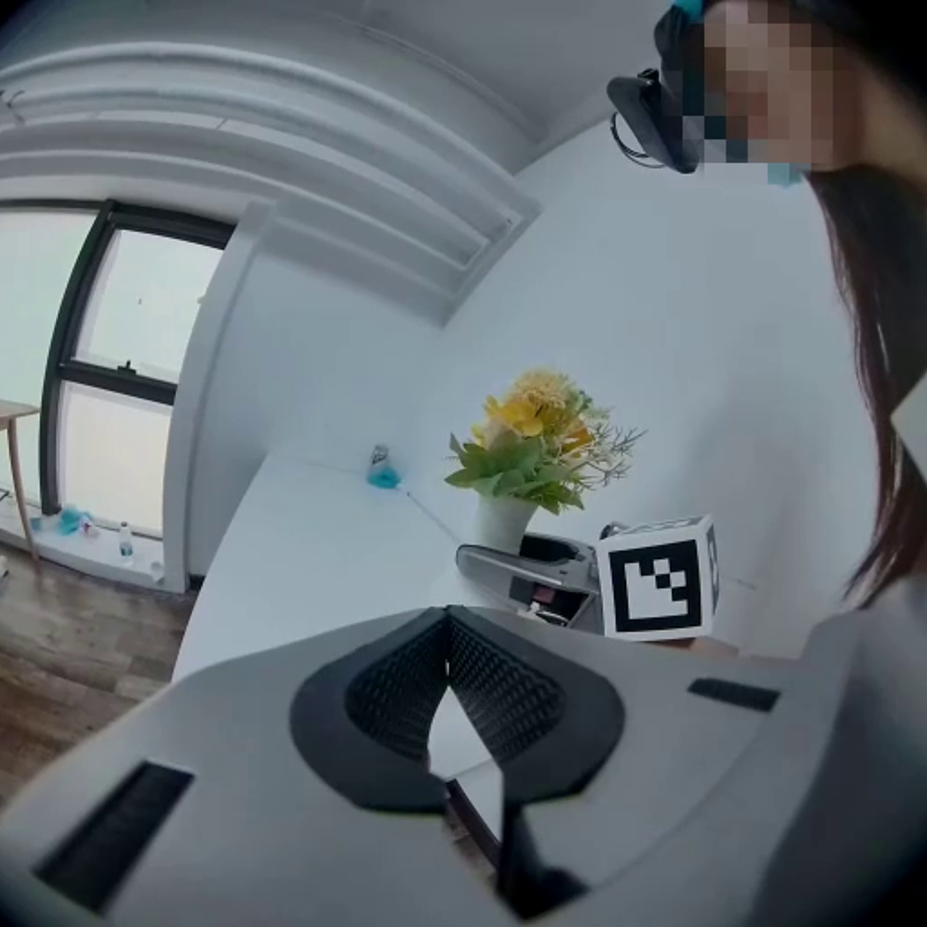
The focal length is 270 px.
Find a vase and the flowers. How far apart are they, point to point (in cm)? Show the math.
Vase: pixel (506, 524), depth ≈ 21.8 cm
Flowers: pixel (540, 446), depth ≈ 19.8 cm
Offset across the image ≈ 6.6 cm
Depth offset = 21.8 - 19.8 = 2.0 cm
Straight-line distance = √(offset across the image² + depth offset²) = √(6.6² + 2.0²) = 6.9 cm
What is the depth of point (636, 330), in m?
0.440
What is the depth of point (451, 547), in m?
0.714
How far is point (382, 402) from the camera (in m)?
1.127
